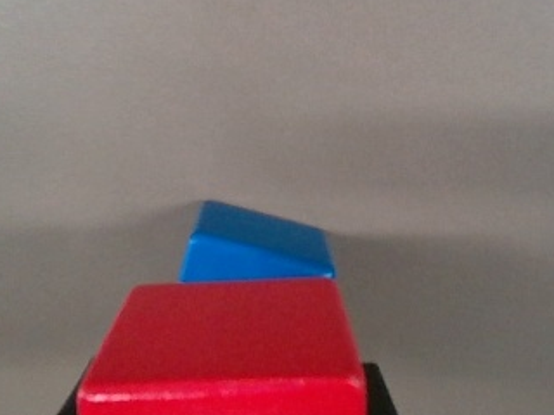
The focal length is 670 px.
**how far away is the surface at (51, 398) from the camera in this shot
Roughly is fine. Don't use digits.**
twenty-nine centimetres

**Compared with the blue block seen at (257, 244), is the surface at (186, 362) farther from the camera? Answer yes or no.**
no

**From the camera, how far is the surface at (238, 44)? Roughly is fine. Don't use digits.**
twenty-five centimetres

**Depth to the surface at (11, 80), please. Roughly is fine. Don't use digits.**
twenty-five centimetres

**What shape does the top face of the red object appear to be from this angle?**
Its top face looks like a trapezoid, narrower at the far edge.

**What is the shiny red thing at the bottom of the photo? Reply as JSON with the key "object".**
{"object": "block"}

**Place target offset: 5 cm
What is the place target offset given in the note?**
The place target offset is 5 cm.

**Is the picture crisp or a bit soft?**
The picture is a bit soft and grainy, without much fine detail.

